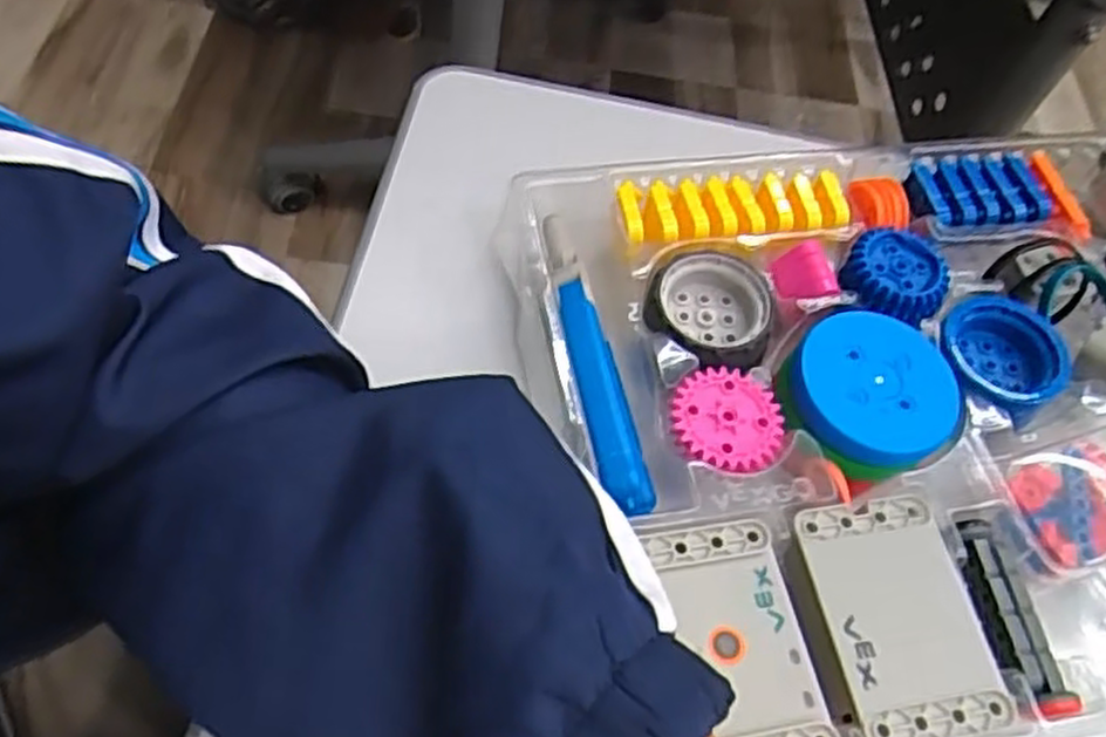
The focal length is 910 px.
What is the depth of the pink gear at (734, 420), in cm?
32.5
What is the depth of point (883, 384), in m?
0.334
